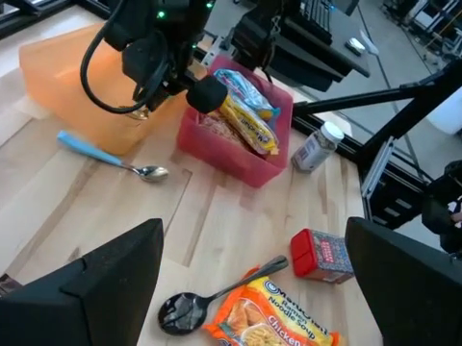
### As seen in the frame, on which horizontal side of the fingertips is the red-lidded tin at (320,258)?
Right.

### Left or right: which lateral move takes the gripper away from the packet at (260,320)?
Left.

### If the red-lidded tin at (320,258) were slid to the packet, which way would it move in the image, down or up?
Down.

